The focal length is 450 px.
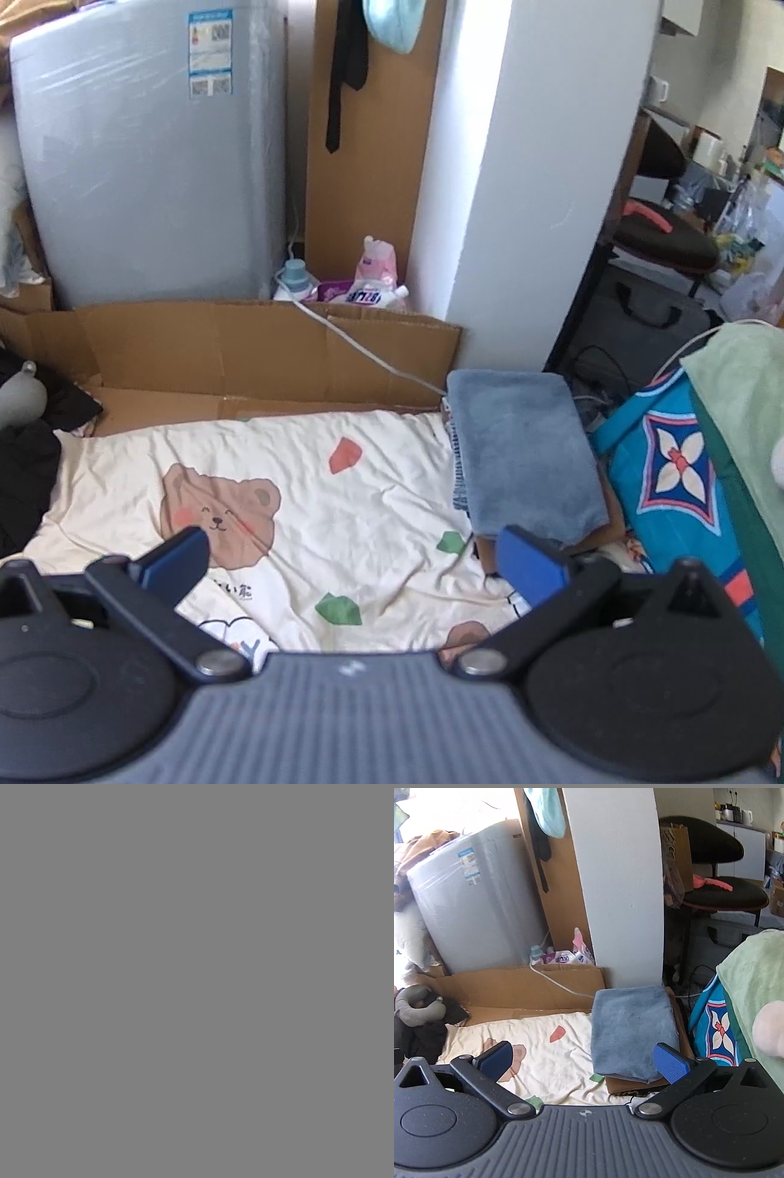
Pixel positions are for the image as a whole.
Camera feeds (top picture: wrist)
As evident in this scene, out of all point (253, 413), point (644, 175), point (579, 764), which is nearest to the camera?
point (579, 764)

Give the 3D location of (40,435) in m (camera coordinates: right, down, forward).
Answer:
(-0.606, 0.060, 0.612)

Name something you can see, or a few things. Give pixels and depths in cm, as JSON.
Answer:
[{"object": "plain grey-blue towel", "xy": [522, 447], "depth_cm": 68.3}, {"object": "bear-print sheet", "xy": [356, 495], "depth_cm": 74.8}]

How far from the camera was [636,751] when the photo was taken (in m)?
0.04

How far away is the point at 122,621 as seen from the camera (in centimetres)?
6.6

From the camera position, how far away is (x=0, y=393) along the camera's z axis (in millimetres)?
584

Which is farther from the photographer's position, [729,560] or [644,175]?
[644,175]

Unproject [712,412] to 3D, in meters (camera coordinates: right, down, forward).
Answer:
(0.478, 0.016, 0.550)

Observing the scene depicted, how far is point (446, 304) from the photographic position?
2.552 feet

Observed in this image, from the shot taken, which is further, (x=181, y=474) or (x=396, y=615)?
(x=181, y=474)

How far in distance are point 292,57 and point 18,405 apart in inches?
34.61

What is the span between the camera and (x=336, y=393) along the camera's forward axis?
34.32 inches

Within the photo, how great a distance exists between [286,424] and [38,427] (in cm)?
47.2

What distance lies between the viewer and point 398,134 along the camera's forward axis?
0.81 m

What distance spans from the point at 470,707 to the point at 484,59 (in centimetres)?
73.5

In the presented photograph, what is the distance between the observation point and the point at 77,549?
1.868 feet

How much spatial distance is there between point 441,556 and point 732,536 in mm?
463

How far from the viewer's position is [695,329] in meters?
0.93
